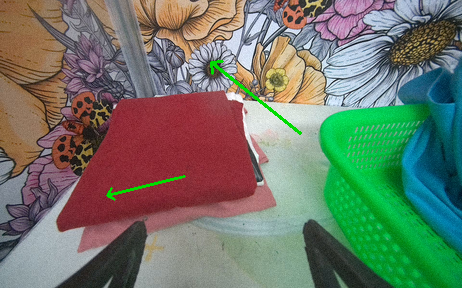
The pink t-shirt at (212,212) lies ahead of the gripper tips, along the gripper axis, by 8 centimetres.
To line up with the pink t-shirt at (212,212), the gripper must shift left.
